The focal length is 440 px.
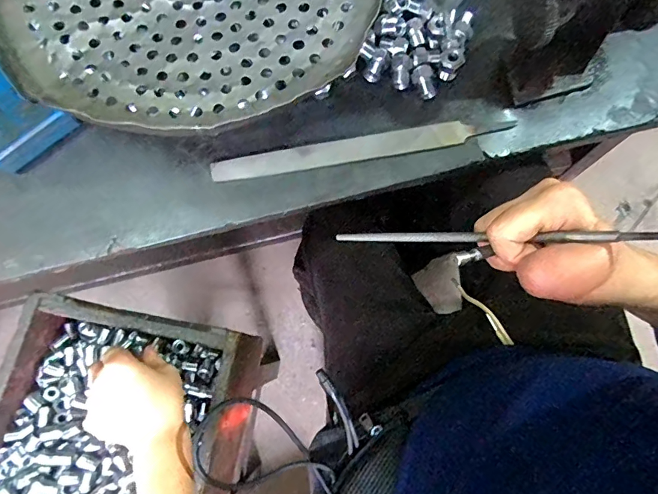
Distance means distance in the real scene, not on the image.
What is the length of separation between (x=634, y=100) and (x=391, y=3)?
269mm

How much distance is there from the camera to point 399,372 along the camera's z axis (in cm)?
49.4

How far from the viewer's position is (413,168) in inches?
16.93

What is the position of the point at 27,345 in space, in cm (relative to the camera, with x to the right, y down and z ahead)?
(-33.2, 10.8, 48.8)

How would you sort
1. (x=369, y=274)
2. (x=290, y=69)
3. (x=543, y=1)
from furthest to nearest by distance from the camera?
(x=369, y=274) → (x=290, y=69) → (x=543, y=1)

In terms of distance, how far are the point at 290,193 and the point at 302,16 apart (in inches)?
6.56

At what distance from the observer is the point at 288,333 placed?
3.250ft

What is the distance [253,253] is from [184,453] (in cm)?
64.0

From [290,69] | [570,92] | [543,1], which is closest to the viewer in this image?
[543,1]

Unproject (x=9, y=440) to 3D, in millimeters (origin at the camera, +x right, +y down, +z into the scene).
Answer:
(-336, 204, 465)

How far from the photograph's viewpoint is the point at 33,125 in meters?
0.428

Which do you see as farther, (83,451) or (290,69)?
(83,451)

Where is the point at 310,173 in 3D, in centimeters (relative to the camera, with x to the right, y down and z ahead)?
(-1.9, -7.3, 43.6)

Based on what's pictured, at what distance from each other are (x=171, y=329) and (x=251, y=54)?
28.9 cm

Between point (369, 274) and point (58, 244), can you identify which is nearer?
point (58, 244)

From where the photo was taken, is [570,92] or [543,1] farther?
[570,92]

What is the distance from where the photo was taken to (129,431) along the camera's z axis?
0.395 meters

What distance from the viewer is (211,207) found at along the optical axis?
1.420ft

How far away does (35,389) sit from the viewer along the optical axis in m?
0.488

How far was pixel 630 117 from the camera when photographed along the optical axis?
1.454ft

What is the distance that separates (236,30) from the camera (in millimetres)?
418

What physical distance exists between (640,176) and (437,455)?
3.308 feet

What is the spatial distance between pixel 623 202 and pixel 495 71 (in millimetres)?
783
